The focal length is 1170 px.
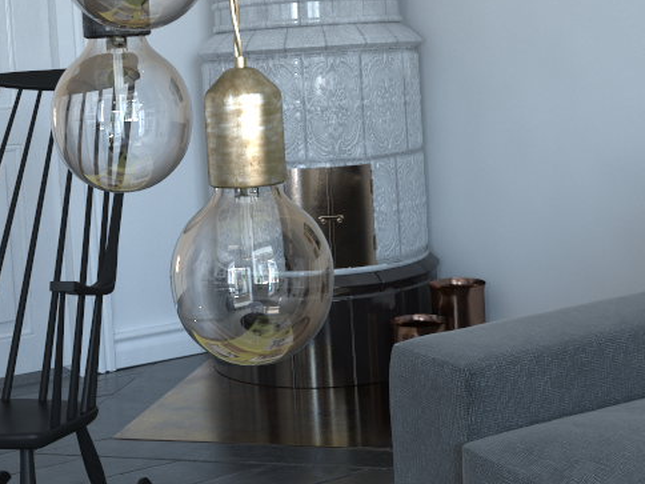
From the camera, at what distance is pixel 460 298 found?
3.57 meters

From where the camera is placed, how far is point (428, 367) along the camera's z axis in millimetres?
2035

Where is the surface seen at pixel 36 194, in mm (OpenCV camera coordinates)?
(-933, -155, 3790)

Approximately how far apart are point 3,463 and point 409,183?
1.47 metres

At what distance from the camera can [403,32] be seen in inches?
143

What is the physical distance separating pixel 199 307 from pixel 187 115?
5.1 inches

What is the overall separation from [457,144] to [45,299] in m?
1.43

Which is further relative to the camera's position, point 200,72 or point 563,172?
point 200,72

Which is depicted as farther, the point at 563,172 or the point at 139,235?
the point at 139,235

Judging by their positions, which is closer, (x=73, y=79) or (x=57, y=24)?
(x=73, y=79)

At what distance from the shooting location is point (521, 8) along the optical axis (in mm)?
3405

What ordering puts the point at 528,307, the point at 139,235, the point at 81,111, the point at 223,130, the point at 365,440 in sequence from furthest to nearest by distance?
the point at 139,235 → the point at 528,307 → the point at 365,440 → the point at 81,111 → the point at 223,130

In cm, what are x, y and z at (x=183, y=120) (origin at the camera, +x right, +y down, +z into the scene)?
(-7, -6, 59)

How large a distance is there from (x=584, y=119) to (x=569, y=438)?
61.0 inches

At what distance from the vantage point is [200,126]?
4017mm

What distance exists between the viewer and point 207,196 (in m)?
4.06

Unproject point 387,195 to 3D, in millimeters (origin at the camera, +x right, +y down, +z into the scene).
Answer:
(196, -145, 3607)

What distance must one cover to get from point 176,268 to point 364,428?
2731mm

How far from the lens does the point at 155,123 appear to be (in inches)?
22.8

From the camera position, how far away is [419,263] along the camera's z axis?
12.2 ft

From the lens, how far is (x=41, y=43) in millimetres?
3740

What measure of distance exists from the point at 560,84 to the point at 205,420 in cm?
137

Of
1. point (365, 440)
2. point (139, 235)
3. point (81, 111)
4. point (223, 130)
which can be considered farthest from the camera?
point (139, 235)
